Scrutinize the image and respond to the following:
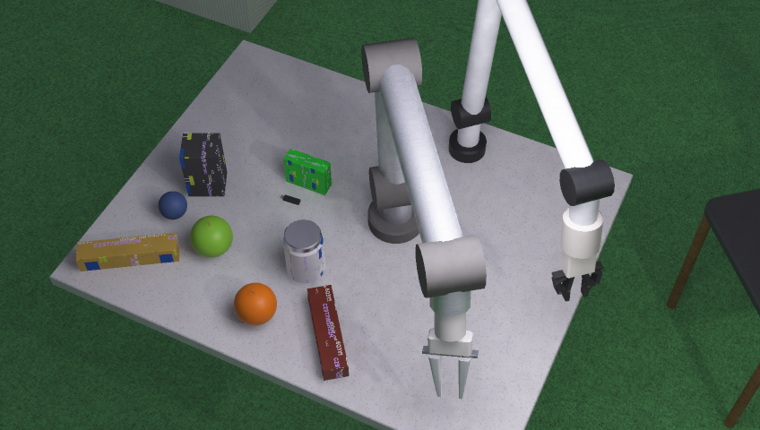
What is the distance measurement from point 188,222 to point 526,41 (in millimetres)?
784

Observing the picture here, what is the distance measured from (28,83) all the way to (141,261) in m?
1.753

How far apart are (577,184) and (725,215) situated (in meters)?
1.138

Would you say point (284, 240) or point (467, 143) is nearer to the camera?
point (284, 240)

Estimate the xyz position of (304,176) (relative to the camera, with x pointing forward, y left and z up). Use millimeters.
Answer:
(2035, 152, 76)

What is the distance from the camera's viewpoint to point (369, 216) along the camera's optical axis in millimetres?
1980

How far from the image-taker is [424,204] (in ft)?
5.145

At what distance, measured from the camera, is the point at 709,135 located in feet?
10.815

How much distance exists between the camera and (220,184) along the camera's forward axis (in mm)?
2019

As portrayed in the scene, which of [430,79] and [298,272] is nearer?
[298,272]

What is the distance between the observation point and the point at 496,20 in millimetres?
1777

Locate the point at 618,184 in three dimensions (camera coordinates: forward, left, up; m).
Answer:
(2.073, -0.488, 0.063)

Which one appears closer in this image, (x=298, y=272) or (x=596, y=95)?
(x=298, y=272)

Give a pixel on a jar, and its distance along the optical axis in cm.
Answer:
(304, 251), 184.1 cm

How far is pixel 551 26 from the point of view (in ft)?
11.851

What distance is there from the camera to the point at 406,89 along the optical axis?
1684 mm

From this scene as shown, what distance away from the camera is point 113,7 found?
3671mm

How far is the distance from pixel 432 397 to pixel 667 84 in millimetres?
2026
